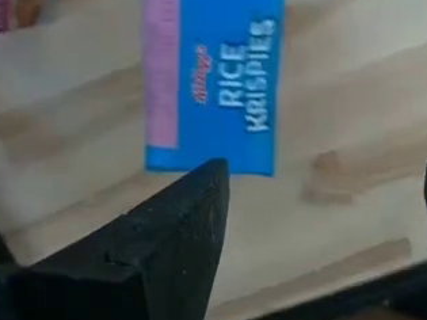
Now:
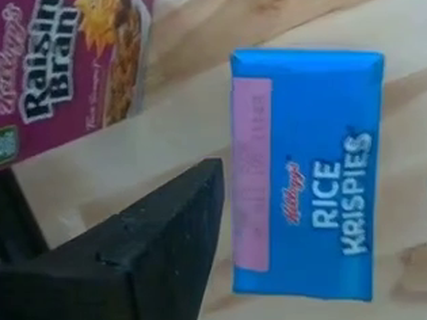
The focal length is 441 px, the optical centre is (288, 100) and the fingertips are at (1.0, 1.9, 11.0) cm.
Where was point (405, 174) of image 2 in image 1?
[317, 86]
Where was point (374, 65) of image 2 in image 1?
out of view
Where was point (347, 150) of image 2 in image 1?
[251, 34]
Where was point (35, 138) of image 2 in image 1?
out of view
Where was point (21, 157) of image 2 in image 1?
out of view
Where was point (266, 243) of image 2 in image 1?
[175, 121]
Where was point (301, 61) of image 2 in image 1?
out of view
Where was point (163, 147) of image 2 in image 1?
[76, 59]
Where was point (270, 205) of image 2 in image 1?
[179, 85]
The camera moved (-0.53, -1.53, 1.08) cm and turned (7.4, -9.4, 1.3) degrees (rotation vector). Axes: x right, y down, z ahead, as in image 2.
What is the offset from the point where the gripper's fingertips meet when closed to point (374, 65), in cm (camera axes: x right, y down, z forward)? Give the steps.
Same point in image 1: out of view, so can't triangulate
Depth by eye ≈ 11.5 cm
Right of the camera = (x − centre x) × depth ÷ focal length = (374 − 288) × 11.5 ÷ 441 = 2.2 cm
Down from the camera = (y − centre y) × depth ÷ focal length = (65 − 100) × 11.5 ÷ 441 = -0.9 cm
From the fingertips = (right, down, depth) − fingertips = (2.2, -0.9, 11.5) − (1.0, 1.9, 11.0) = (1.2, -2.8, 0.5) cm
Would the fingertips close on that exact spot? no
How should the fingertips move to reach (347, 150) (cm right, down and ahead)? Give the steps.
Same point in image 1: (251, 34)
Lens distortion: small
Without the rotation = (251, 34) rotated by (-7.4, 9.4, -1.3) degrees = (323, 92)
Shift in y = 92 − 150 = -58 px
Pixels from centre = 92 − 100 = -8 px
Depth = (focal length × move down − pixels from centre × move ahead) ÷ shift = (441 × (-1.53) − (-8) × 1.08) ÷ (-58) = (-674.73 − (-8.64)) ÷ (-58) = -666.09 ÷ (-58) = 11.5 cm
Right of the camera = (x − centre x) × depth ÷ focal length = (347 − 288) × 11.5 ÷ 441 = 1.5 cm
Down from the camera = (y − centre y) × depth ÷ focal length = (150 − 100) × 11.5 ÷ 441 = 1.3 cm
From the fingertips = (right, down, depth) − fingertips = (1.5, 1.3, 11.5) − (1.0, 1.9, 11.0) = (0.5, -0.6, 0.5) cm
Would the fingertips close on that exact spot? maybe
